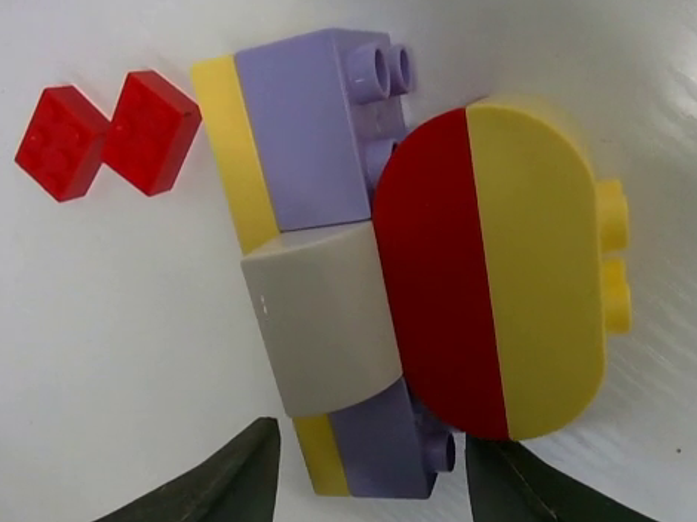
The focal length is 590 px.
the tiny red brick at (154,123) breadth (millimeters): 18
